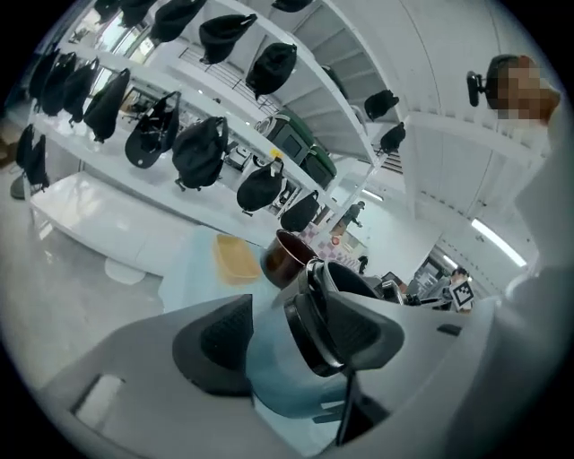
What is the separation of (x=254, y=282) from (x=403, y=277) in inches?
175.46

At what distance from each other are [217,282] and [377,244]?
15.130 feet

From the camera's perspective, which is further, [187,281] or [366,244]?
[366,244]

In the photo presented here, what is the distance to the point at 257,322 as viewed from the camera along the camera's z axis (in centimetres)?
27.0

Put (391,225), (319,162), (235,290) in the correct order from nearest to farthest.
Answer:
(235,290)
(319,162)
(391,225)

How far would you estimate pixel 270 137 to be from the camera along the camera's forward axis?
605 mm

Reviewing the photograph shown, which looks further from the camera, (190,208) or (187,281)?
(190,208)

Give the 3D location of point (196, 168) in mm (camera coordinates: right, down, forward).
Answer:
(-301, -192, 372)

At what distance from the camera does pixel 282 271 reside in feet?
1.32

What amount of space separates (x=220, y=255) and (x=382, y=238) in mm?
4632

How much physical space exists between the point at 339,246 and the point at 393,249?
3346 millimetres

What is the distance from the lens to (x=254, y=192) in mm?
508

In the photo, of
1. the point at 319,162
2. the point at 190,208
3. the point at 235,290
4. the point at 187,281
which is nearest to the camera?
the point at 187,281

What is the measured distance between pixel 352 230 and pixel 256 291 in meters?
4.69

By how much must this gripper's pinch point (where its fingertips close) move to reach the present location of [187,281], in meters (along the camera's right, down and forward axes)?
(-0.226, 0.062, 0.131)

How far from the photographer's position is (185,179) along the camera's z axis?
0.40m

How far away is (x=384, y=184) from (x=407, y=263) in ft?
7.80

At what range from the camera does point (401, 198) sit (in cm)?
325.4

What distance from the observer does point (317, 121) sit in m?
0.81

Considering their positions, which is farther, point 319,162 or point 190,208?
point 319,162

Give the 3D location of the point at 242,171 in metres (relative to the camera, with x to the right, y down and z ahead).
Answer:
(-1.773, -2.143, 4.803)

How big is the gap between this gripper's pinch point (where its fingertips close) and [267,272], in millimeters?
343

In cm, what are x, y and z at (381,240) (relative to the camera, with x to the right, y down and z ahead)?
(289.8, 41.1, 375.0)

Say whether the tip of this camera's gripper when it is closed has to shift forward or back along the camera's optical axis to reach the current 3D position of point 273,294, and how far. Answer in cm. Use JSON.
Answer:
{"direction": "forward", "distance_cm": 27.6}

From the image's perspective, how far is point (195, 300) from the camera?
22.0 cm

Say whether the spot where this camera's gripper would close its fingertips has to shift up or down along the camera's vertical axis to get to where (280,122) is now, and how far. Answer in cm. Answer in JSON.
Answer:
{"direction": "up", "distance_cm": 58.3}

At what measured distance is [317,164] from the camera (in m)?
0.84
